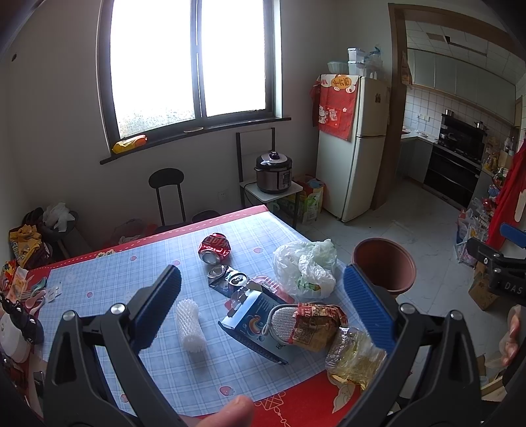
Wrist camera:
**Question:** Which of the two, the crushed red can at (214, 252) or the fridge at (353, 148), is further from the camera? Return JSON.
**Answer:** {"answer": "fridge"}

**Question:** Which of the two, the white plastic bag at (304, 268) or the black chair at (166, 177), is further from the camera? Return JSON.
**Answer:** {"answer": "black chair"}

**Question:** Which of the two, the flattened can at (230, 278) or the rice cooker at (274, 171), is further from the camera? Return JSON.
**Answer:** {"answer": "rice cooker"}

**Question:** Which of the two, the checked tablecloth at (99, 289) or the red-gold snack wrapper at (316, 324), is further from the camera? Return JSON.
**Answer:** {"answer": "checked tablecloth"}

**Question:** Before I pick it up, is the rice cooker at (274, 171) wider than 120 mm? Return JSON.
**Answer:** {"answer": true}

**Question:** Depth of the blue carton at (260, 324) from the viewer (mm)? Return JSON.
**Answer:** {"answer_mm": 367}

